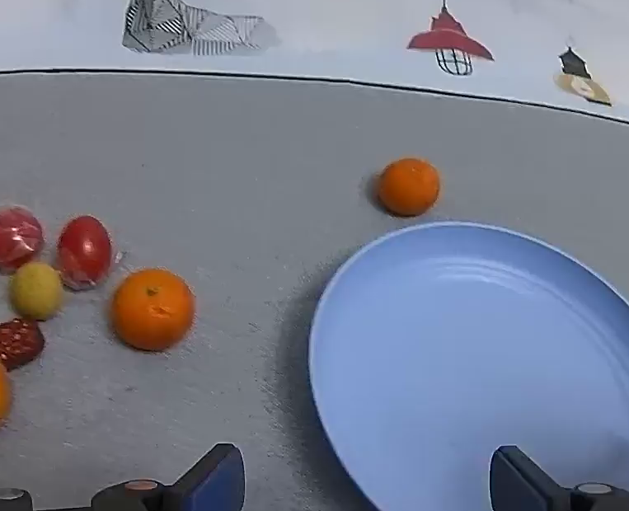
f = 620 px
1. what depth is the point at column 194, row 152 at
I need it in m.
approximately 0.38 metres
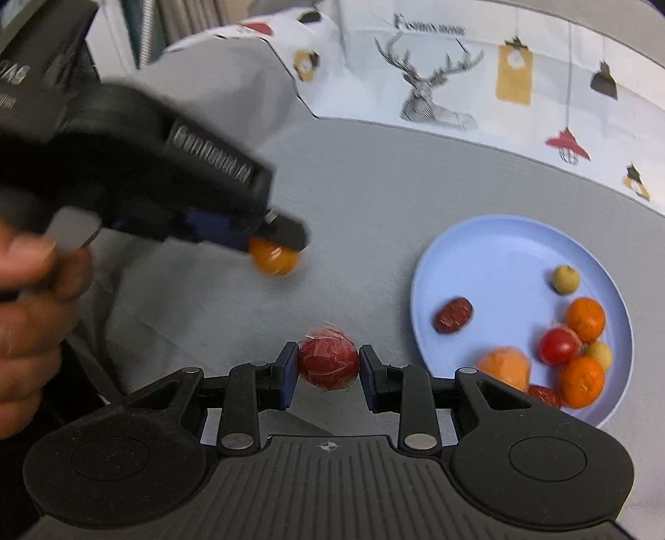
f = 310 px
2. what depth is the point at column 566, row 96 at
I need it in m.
approximately 0.33 metres
